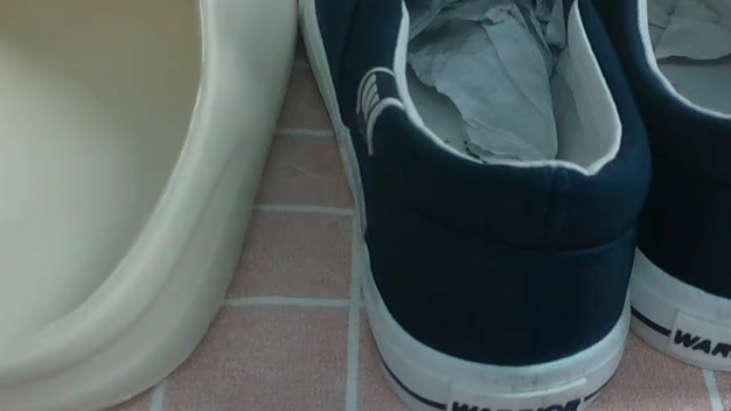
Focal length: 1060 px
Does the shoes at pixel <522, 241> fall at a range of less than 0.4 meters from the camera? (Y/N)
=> Y
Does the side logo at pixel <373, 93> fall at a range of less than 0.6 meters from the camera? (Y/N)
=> Y
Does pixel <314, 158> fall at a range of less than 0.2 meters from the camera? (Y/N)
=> N
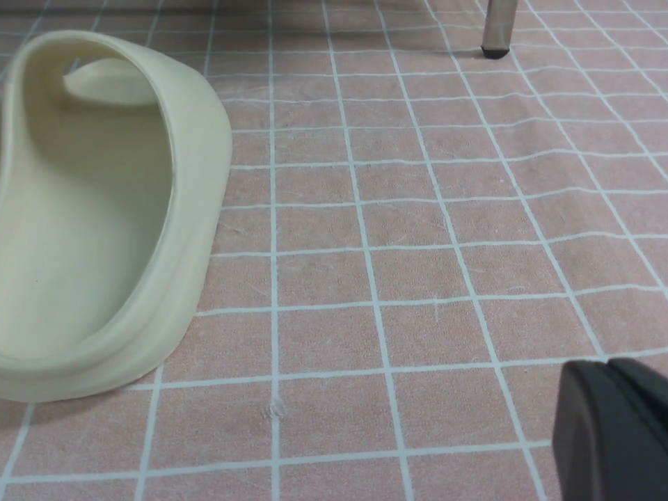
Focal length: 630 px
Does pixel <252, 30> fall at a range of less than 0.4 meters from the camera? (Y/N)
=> N
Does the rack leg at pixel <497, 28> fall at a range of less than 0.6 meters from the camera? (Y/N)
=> Y
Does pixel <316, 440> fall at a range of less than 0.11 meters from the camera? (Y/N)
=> N
